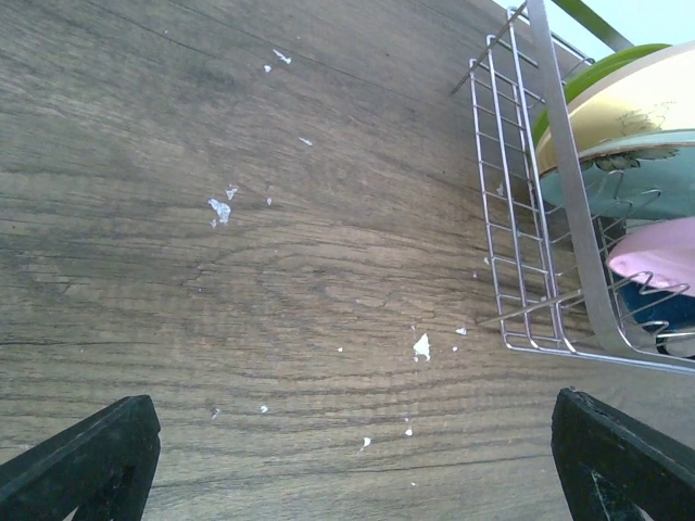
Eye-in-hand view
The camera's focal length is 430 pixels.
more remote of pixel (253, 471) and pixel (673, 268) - pixel (673, 268)
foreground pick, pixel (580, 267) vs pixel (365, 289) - pixel (580, 267)
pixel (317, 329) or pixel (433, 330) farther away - pixel (433, 330)
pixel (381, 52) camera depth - 37.9cm
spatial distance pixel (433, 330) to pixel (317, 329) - 9.5cm
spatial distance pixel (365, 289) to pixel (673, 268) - 21.7cm
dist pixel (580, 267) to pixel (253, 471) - 21.5cm
